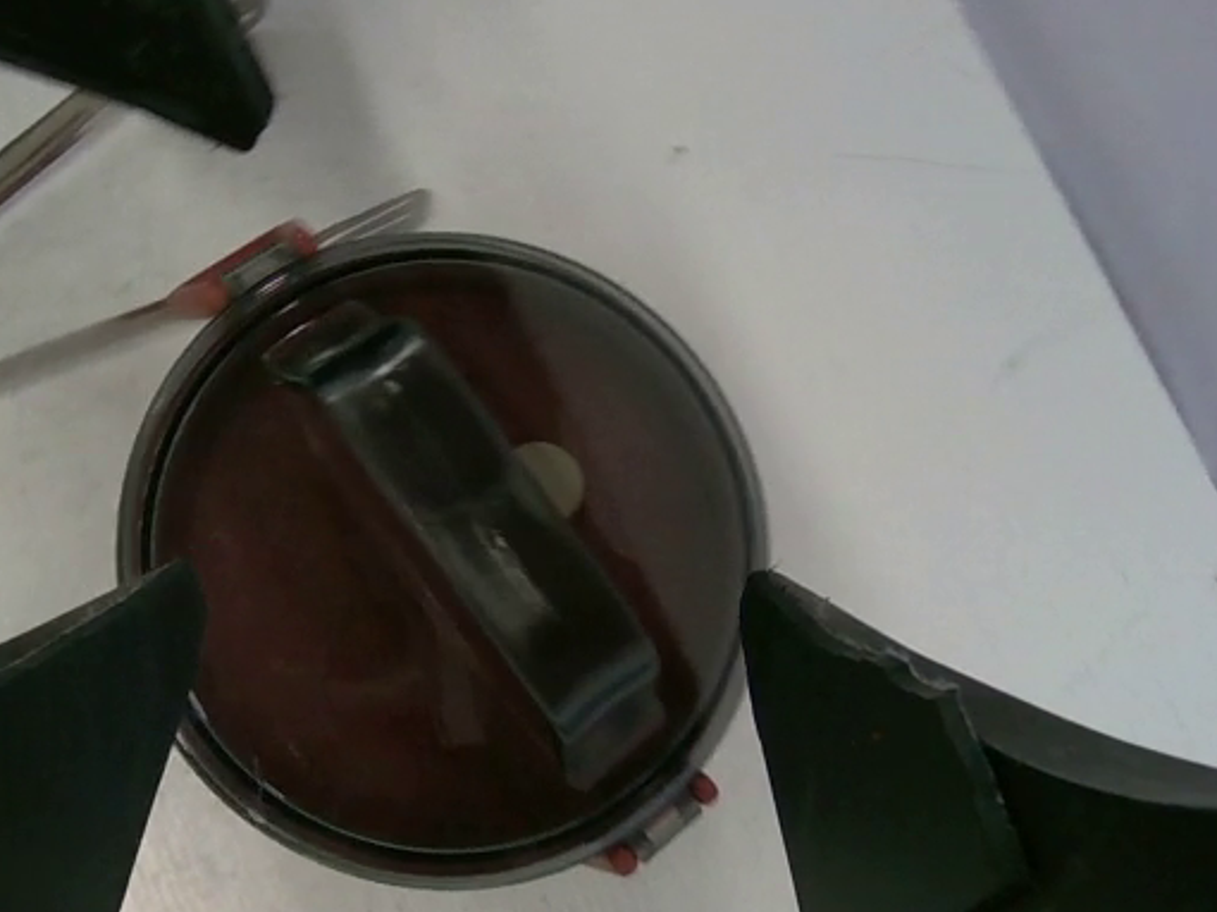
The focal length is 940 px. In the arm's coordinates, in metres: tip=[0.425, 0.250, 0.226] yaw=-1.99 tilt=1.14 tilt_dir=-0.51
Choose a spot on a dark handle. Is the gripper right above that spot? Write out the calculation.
Dark handle: pixel (564, 629)
Where the gripper would land: (434, 620)
Offset right in the image ≈ 0.021 m
Offset up in the image ≈ -0.004 m
Image right, in the arm's axes = (cos(yaw), sin(yaw)) = (cos(-1.99), sin(-1.99)) = (-0.407, -0.913)
Image up, in the arm's axes = (-sin(yaw), cos(yaw)) = (0.913, -0.407)
Move = offset right × image right + offset up × image up = 0.021 × (-0.407, -0.913) + (-0.004) × (0.913, -0.407) = (-0.012, -0.018) m
Target = tip + move = (0.425, 0.250) + (-0.012, -0.018) = (0.413, 0.232) m
Distance to move = √((-0.012)² + (-0.018)²) = 0.022 m
Lined up (within 0.02 m)? 0.022 ≥ 0.02, so no
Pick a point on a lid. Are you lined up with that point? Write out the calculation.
Lid: pixel (452, 485)
Where the gripper would land: (434, 620)
Offset right in the image ≈ 0.000 m
Offset up in the image ≈ 0.023 m
Image right, in the arm's axes = (cos(yaw), sin(yaw)) = (cos(-1.99), sin(-1.99)) = (-0.407, -0.913)
Image up, in the arm's axes = (-sin(yaw), cos(yaw)) = (0.913, -0.407)
Move = offset right × image right + offset up × image up = 0.000 × (-0.407, -0.913) + 0.023 × (0.913, -0.407) = (0.021, -0.009) m
Target = tip + move = (0.425, 0.250) + (0.021, -0.009) = (0.446, 0.241) m
Distance to move = √(0.021² + (-0.009)²) = 0.023 m
Lined up (within 0.02 m)? 0.023 ≥ 0.02, so no
